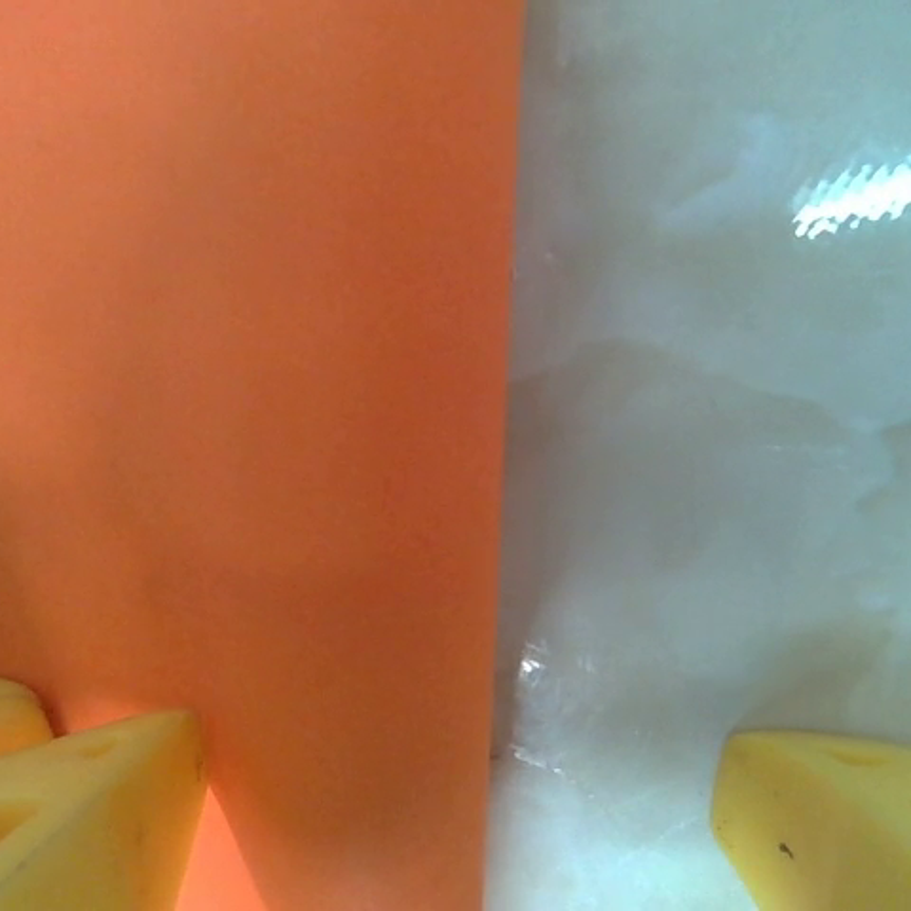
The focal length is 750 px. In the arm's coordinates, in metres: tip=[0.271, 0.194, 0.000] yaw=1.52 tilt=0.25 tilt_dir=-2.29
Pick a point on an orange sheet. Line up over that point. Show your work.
Orange sheet: at (186, 245)
Going straight down, the gripper lands at: (476, 745)
Offset right in the picture: about -0.027 m
Offset up in the picture: about 0.060 m
Picture right, in the arm's axes = (cos(yaw), sin(yaw)) = (cos(1.52), sin(1.52)) = (0.051, 0.999)
Picture up, in the arm's axes = (-sin(yaw), cos(yaw)) = (-0.999, 0.051)
Move = offset right * picture right + offset up * picture up = -0.027 * (0.051, 0.999) + 0.060 * (-0.999, 0.051) = (-0.061, -0.024) m
Target = tip + move = (0.271, 0.194) + (-0.061, -0.024) = (0.210, 0.170) m
Distance to move = sqrt((-0.061)^2 + (-0.024)^2) = 0.066 m
Lined up to begin with (within 0.02 m)? 0.066 >= 0.02, so no
